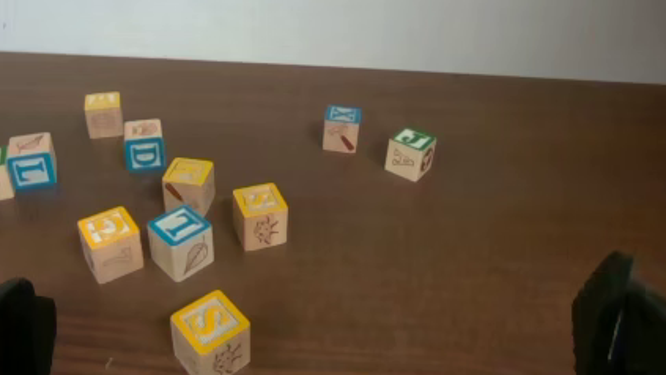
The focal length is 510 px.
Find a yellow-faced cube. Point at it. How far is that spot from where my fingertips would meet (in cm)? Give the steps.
Where the fingertips would meet: at (287, 312), depth: about 9.5 cm
Yellow-faced cube: at (210, 328), depth: about 25.5 cm
Ahead = object depth - fingertip depth = 25.5 - 9.5 = 16.0 cm
Right of the fingertips: about -3.9 cm
Down from the fingertips: about 6.7 cm
Distance = sqrt(ahead^2 + right^2 + down^2) = sqrt(16.0^2 + (-3.9)^2 + 6.7^2) = 17.8 cm
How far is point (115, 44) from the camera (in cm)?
63.3
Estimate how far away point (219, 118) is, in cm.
51.1
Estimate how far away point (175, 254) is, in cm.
31.1
